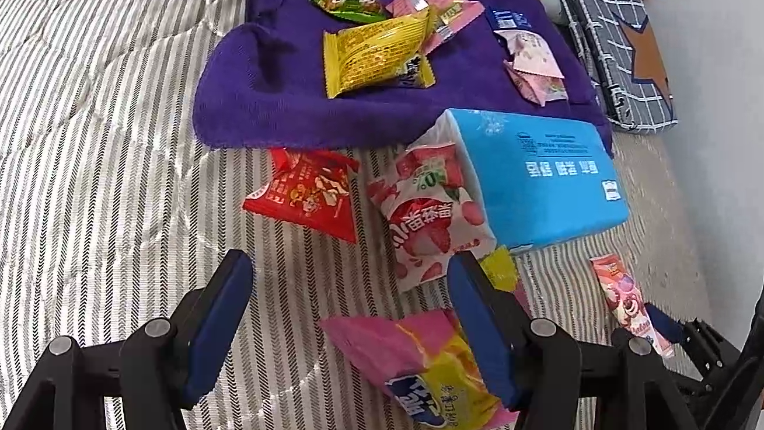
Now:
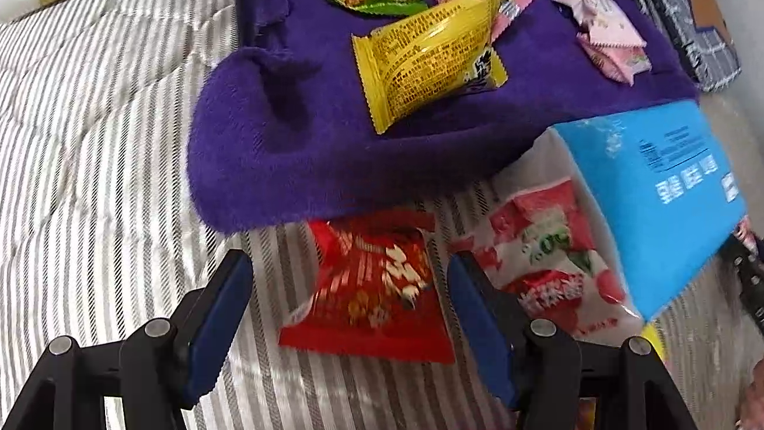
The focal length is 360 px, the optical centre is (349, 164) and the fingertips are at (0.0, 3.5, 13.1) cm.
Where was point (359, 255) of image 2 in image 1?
[302, 164]
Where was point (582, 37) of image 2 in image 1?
[508, 63]
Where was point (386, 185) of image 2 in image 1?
[329, 132]
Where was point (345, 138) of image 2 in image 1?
[307, 95]
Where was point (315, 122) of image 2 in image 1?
[287, 84]
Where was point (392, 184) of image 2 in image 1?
[334, 132]
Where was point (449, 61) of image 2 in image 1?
[387, 58]
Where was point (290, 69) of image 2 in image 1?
[277, 45]
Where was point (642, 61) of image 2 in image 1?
[560, 91]
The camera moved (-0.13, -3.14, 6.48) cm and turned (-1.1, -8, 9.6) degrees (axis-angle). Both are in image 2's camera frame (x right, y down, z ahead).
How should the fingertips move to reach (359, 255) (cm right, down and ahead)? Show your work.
In image 1: (302, 164)
Lens distortion: small
Corrected for the turn = (302, 164) rotated by (1.1, 8, -9.6) degrees = (352, 161)
Parallax in y = 161 - 255 = -94 px
Pixels from centre = 161 - 164 = -3 px
Depth = (focal length · move down - pixels from centre · move ahead) / parallax = (360 · (-3.14) - (-3) · 6.48) / (-94) = (-1130.4 - (-19.44)) / (-94) = -1110.96 / (-94) = 11.8 cm
Right of the camera = (x - centre x) · depth / focal length = (359 - 349) · 11.8 / 360 = 0.3 cm
Down from the camera = (y - centre y) · depth / focal length = (255 - 164) · 11.8 / 360 = 3.0 cm
From the fingertips = (right, down, depth) - fingertips = (0.3, 3.0, 11.8) - (0.0, 3.5, 13.1) = (0.3, -0.5, -1.3) cm
Would the fingertips close on that exact spot? yes
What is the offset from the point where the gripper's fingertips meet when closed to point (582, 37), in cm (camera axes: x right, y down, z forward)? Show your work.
In image 1: (508, 63)
Lens distortion: too large to triangulate
Depth ≈ 20.7 cm
Right of the camera ≈ 16.8 cm
Down from the camera ≈ -9.2 cm
From the fingertips = (right, down, depth) - fingertips = (16.8, -9.2, 20.7) - (0.0, 3.5, 13.1) = (16.8, -12.7, 7.6) cm
Would the fingertips close on that exact spot? no
